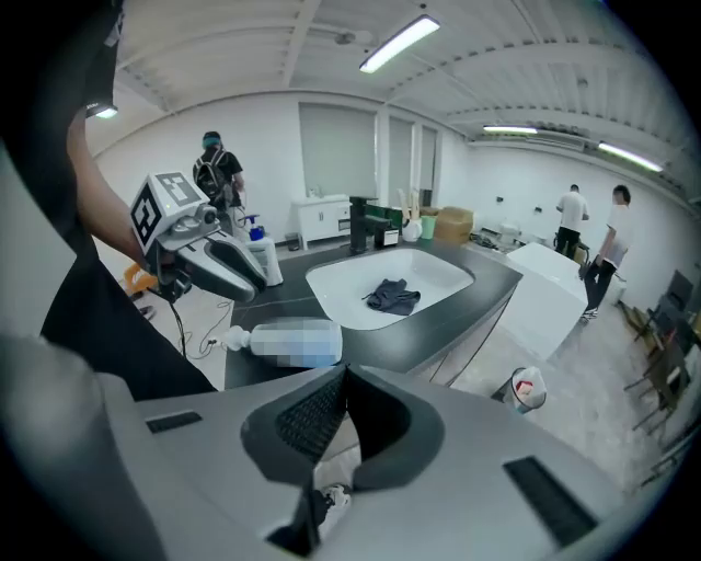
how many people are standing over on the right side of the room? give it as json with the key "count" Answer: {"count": 2}
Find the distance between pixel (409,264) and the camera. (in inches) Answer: 23.9 in
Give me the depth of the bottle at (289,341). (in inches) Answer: 7.5 in
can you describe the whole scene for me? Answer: it's a wide fisheye view of a bright white room with a dark countertop and a white sink that has a dark cloth in it. a clear bottle lies on its side on the counter, and someone on the left has another gripper with black and white marker patterns on it. a few people are standing in the background, and there's a trash bin on the floor plus some chairs off to the right.
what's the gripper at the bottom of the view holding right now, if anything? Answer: nothing, it's empty
